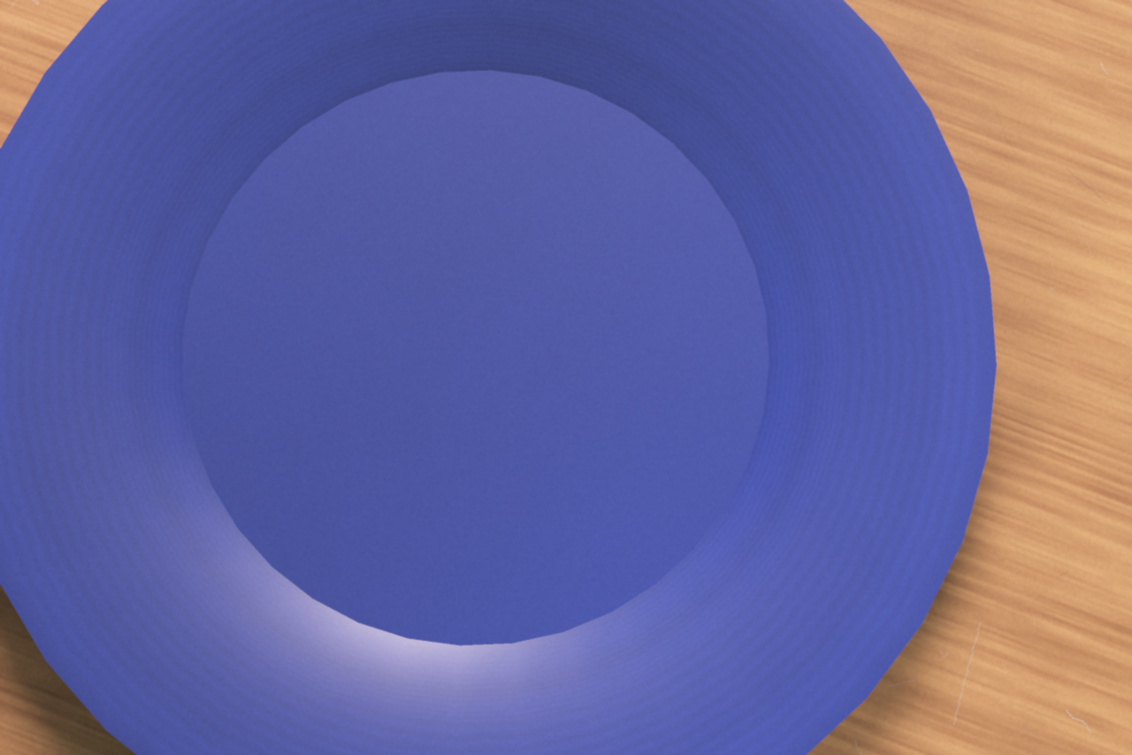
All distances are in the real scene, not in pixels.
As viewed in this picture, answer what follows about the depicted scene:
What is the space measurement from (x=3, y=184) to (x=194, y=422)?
6.5 cm

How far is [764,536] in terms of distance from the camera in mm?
505

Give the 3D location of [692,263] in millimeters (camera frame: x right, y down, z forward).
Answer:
(28, -25, 520)

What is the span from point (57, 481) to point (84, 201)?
2.41 inches

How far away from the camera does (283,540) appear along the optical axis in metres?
0.509

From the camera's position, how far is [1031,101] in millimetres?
531

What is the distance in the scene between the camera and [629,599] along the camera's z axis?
50.7cm

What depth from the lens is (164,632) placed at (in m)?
0.498

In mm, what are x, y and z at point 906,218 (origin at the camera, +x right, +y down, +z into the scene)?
(73, -34, 513)

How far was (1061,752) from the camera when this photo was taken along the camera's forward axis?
505mm

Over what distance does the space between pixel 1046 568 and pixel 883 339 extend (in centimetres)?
6.0

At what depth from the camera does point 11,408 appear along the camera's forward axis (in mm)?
506

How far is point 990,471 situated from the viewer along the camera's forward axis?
0.516m

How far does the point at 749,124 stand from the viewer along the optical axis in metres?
0.521

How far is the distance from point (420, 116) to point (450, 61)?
0.046 ft

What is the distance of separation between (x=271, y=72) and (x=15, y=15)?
0.062m

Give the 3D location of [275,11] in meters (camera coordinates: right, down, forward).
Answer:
(-0.064, -0.080, 0.524)

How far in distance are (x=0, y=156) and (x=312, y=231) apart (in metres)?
0.069
